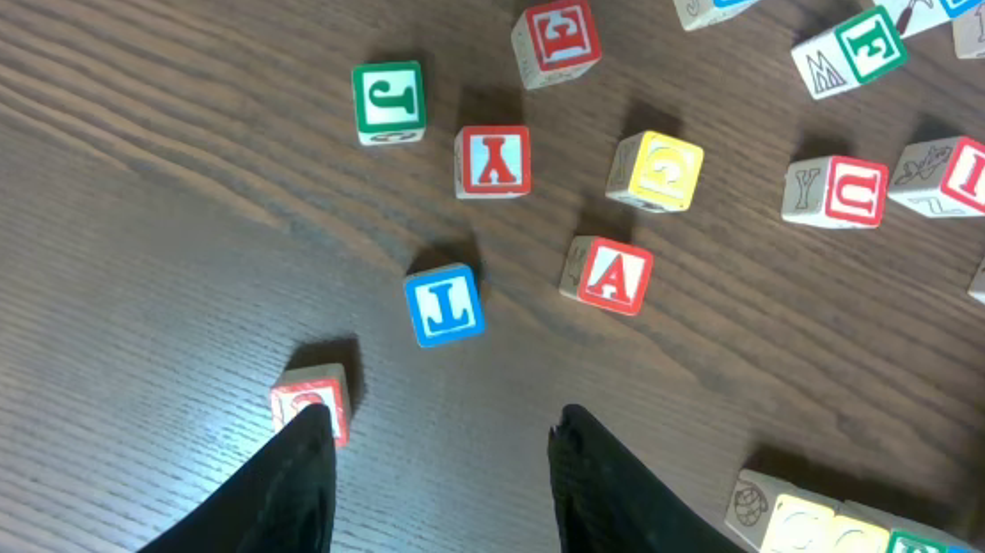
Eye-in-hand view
Which direction, right or left, in the image should the yellow block located at (669, 160) be carried to place it onto the green-lettered block located at (386, 82)?
left
If things can only be pushed leftward in the camera's view, which of the yellow block located at (669, 160) or the green-lettered block located at (386, 82) should be pushed to widen the gap between them?
the green-lettered block
